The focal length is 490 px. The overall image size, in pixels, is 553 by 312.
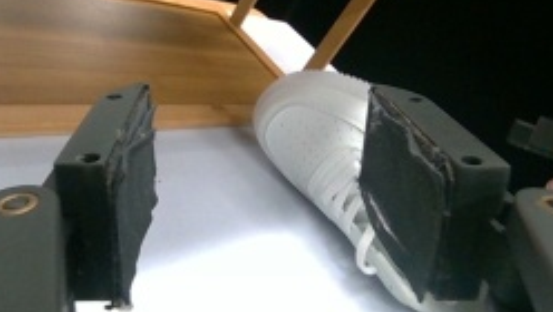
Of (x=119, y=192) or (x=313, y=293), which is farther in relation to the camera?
(x=313, y=293)

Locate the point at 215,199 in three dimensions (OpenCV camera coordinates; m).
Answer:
(-0.046, 0.032, 0.356)

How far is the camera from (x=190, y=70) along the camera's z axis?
1.548 feet

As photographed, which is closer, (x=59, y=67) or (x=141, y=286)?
(x=141, y=286)

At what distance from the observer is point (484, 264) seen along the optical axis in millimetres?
84

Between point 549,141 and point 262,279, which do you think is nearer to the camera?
point 262,279

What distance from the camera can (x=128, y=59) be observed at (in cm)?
42.2

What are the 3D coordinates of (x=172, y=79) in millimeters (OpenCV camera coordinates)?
(-97, -71, 439)

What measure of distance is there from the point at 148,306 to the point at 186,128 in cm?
17.8

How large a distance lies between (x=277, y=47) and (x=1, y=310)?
640 millimetres

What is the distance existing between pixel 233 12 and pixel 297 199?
1.145 ft

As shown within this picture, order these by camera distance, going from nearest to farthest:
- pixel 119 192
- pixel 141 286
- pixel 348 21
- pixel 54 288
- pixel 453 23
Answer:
pixel 54 288 < pixel 119 192 < pixel 141 286 < pixel 348 21 < pixel 453 23

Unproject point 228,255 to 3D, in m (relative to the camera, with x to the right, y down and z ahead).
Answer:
(-0.033, 0.066, 0.324)

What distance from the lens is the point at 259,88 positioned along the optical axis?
528mm

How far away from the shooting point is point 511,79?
126.2cm

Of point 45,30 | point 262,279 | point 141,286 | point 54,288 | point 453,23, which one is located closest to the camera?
point 54,288

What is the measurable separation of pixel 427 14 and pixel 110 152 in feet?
4.631

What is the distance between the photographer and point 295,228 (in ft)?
1.267

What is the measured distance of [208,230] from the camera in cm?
32.9

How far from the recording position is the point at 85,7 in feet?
1.468

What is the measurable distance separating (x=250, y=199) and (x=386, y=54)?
3.798 ft

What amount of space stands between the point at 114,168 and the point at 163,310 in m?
0.204

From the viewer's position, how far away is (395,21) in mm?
1412
